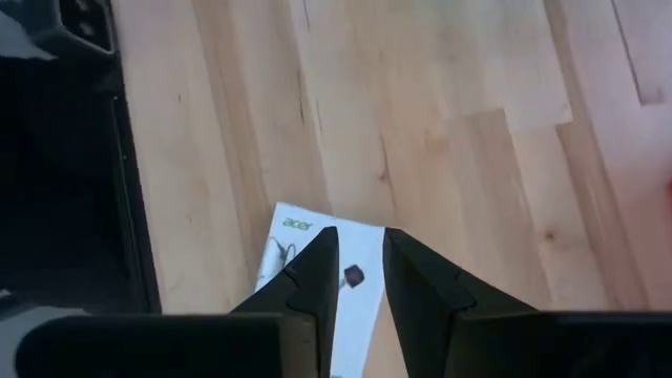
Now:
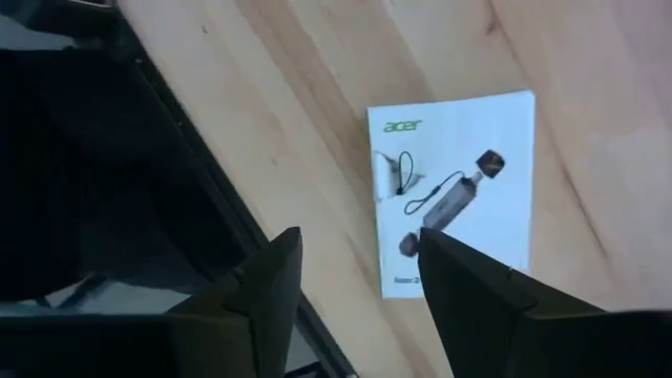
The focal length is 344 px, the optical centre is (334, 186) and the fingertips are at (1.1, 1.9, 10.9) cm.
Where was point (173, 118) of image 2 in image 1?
[121, 150]
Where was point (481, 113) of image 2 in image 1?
[357, 235]
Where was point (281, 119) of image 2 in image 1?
[210, 187]
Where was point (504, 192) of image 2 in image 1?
[358, 302]
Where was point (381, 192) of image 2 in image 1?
[265, 270]
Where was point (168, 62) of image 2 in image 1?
[138, 109]
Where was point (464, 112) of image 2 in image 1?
[345, 230]
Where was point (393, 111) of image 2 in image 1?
[294, 211]
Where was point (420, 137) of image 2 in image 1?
[308, 237]
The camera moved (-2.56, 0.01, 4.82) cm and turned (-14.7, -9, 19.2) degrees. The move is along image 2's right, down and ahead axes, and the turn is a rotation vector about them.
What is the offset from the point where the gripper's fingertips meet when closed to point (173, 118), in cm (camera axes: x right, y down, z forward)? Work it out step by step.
In image 1: (121, 150)
Lens distortion: small, but the parallax is too slight for a reliable depth
Depth by eye ≈ 23.2 cm
Right of the camera = (x - centre x) × depth / focal length = (173 - 334) × 23.2 / 344 = -10.9 cm
Down from the camera = (y - centre y) × depth / focal length = (118 - 186) × 23.2 / 344 = -4.6 cm
Offset = (right, down, depth) - fingertips = (-10.9, -4.6, 23.2) - (1.1, 1.9, 10.9) = (-12.0, -6.5, 12.3) cm
Between the fingers? no
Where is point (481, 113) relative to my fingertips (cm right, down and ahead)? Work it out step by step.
In image 1: (357, 235)
Lens distortion: small
Corrected for the turn = (357, 235) rotated by (14.7, 9, -19.2) degrees = (412, 128)
Parallax in x = 412 - 481 = -69 px
Pixels from centre = 412 - 334 = 78 px
Depth = (focal length × move right - pixels from centre × move ahead) / parallax = (344 × (-2.56) - 78 × 4.82) / (-69) = (-880.64 - 375.96) / (-69) = -1256.6 / (-69) = 18.2 cm
Right of the camera = (x - centre x) × depth / focal length = (481 - 334) × 18.2 / 344 = 7.8 cm
Down from the camera = (y - centre y) × depth / focal length = (113 - 186) × 18.2 / 344 = -3.9 cm
Offset = (right, down, depth) - fingertips = (7.8, -3.9, 18.2) - (1.1, 1.9, 10.9) = (6.7, -5.8, 7.3) cm
Between the fingers? no
